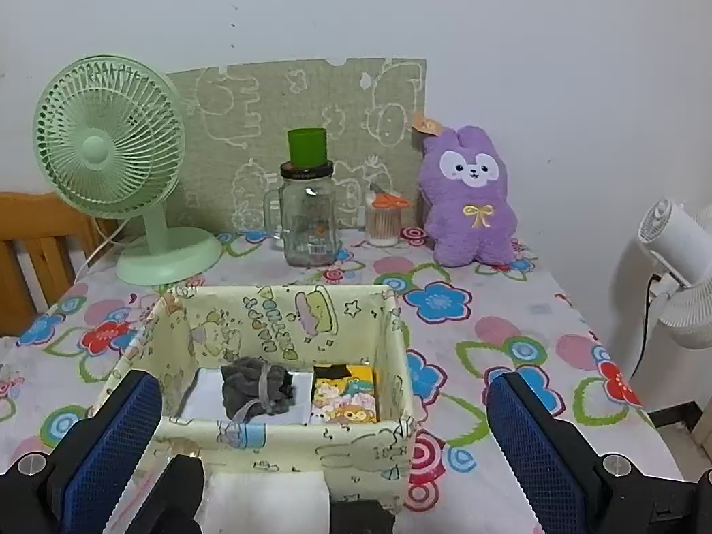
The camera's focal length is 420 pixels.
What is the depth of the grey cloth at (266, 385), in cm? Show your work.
Real size ~ 5.8 cm
Opposite edges: (222, 392), (292, 382)
Apparent size = sqrt((292 - 222)**2 + (392 - 382)**2) = 71 px
Distance = focal length * real size / apparent size = 420 * 5.8 / 71 = 34.3 cm
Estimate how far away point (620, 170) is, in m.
0.635
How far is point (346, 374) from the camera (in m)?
0.337
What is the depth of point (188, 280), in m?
0.570
